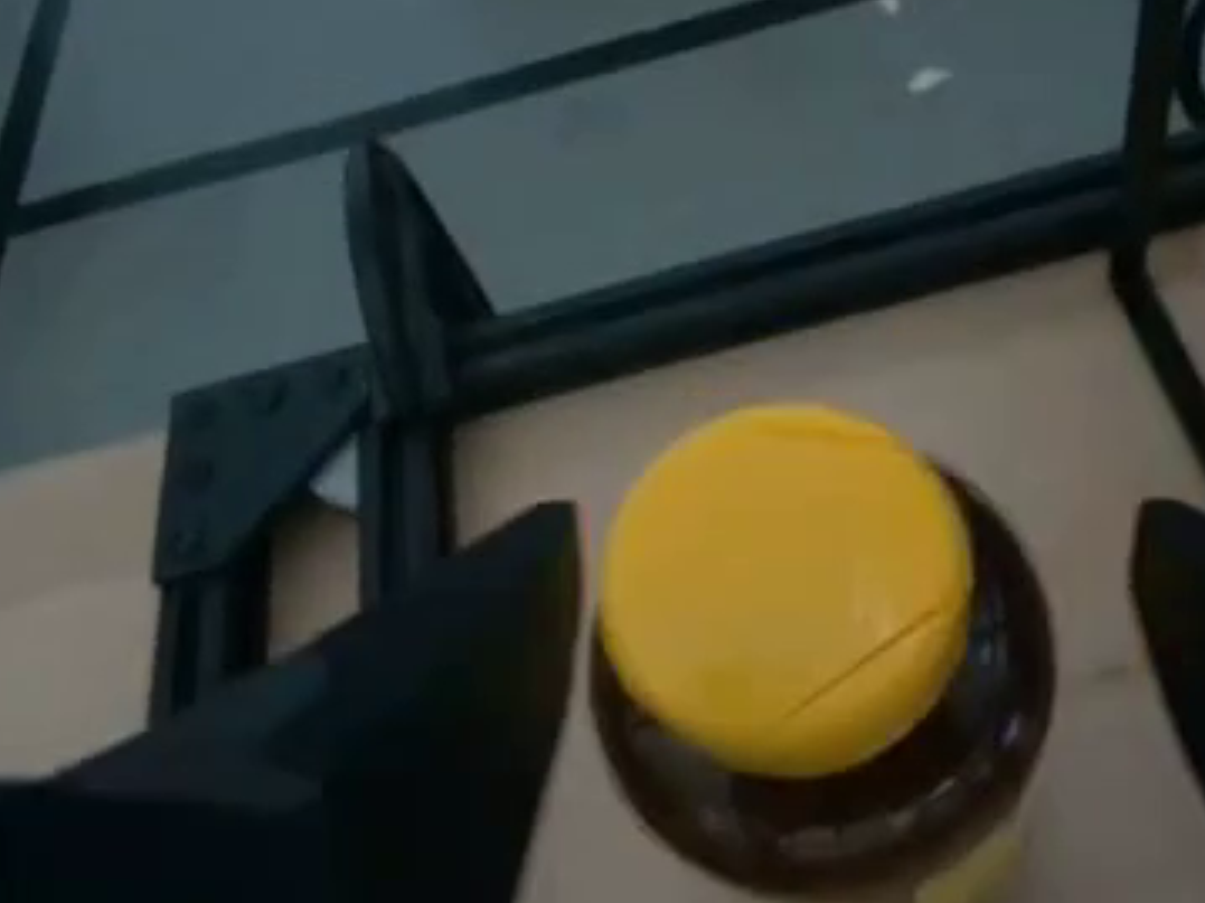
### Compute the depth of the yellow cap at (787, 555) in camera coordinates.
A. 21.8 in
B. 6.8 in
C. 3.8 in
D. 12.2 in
C

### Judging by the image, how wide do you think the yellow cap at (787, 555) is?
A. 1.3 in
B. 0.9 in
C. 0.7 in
A

